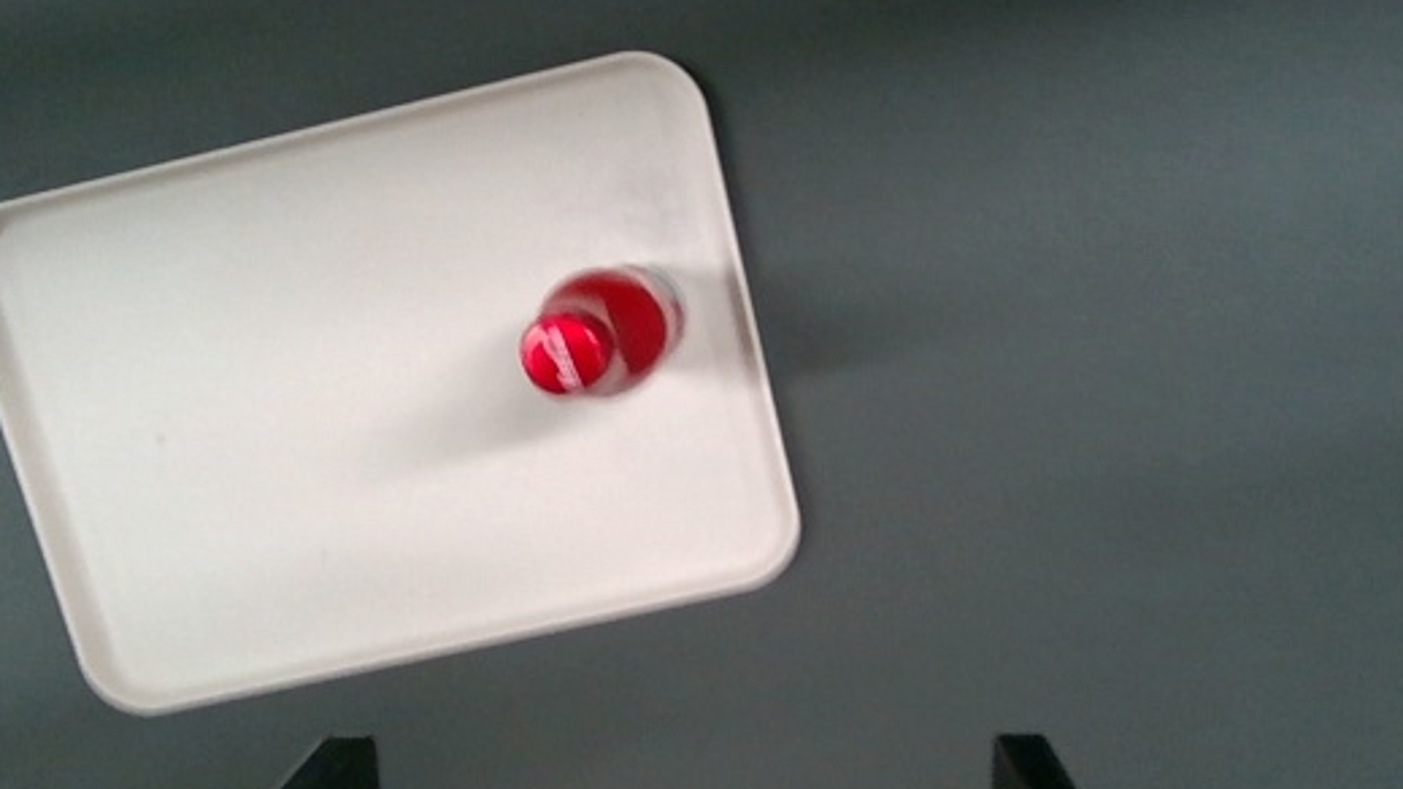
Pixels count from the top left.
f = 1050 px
How wide should I open the fingers to get around the tray?
Close to 267 mm.
Which is further into the scene, the tray or the coke bottle?
My answer is the tray.
Longest side of the tray — how long?
close to 378 mm
The coke bottle @ [593, 339] to the tray @ [268, 452], how far?
About 270 mm.
